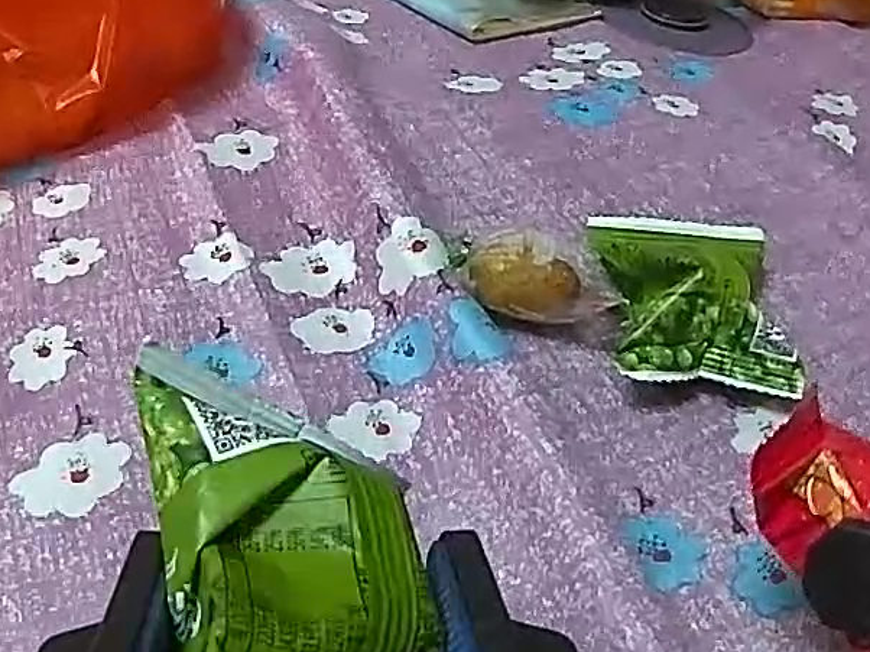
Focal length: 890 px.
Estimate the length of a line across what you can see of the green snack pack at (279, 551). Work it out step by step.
Actual size ≈ 3.1 cm
Edge pixels: (165, 569), (413, 530)
Size in the image = √((413 − 165)² + (569 − 530)²) = 251 px
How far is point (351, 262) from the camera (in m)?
0.248
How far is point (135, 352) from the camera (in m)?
0.223
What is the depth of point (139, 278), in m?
0.244
